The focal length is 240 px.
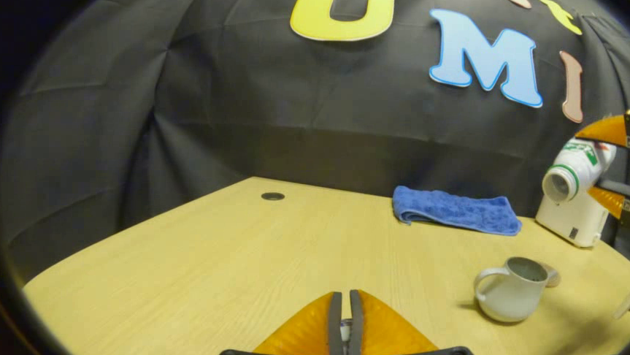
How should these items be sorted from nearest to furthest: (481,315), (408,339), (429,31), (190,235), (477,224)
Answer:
(408,339) → (481,315) → (190,235) → (477,224) → (429,31)

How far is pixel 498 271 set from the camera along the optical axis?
0.171 metres

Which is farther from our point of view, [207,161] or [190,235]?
[207,161]

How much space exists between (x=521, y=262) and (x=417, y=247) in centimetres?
19.7

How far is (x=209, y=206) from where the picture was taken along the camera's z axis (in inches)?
18.91

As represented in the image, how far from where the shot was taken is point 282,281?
258 mm

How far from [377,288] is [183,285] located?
0.242 meters

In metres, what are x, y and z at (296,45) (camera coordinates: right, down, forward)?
(-0.069, -0.446, 0.587)

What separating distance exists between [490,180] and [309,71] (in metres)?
0.639

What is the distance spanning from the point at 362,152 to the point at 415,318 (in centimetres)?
50.9

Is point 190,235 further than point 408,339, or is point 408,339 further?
point 190,235

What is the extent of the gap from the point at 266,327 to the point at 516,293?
26.9 centimetres

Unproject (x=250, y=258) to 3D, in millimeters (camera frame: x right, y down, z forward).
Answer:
(-94, 128, 304)

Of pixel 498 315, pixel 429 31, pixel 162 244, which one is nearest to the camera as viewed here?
pixel 498 315

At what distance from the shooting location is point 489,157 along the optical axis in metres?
0.522

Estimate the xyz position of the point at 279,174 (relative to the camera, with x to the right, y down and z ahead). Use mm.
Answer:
(-114, -10, 726)

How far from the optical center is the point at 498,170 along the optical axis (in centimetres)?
52.0

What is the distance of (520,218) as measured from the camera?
0.498 metres

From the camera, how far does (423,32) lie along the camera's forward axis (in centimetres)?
51.3

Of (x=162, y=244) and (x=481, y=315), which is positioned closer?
(x=481, y=315)

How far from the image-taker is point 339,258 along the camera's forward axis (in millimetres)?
320

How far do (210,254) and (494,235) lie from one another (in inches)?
22.88

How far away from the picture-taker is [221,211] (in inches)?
18.14
